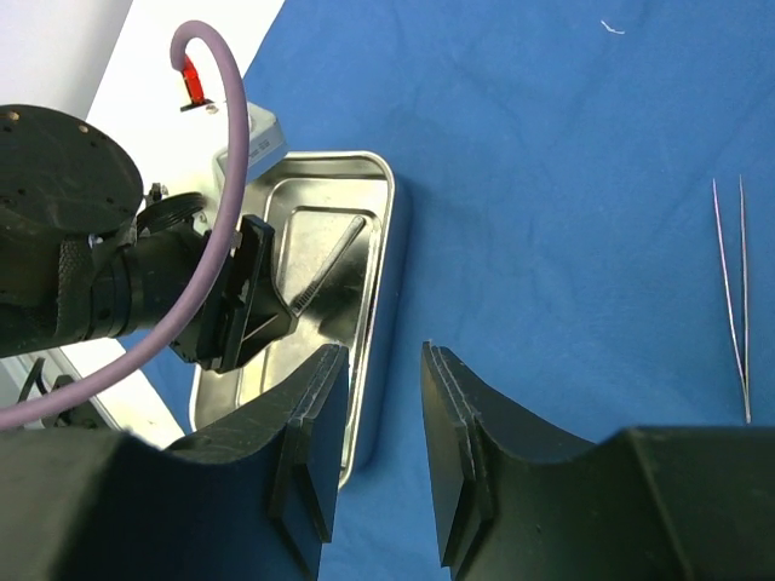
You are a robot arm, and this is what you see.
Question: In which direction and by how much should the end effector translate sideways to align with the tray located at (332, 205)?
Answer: Left: 4.0 centimeters.

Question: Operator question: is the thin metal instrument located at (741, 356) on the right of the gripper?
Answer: Yes.

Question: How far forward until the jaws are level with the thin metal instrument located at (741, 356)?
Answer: 5.1 centimeters.

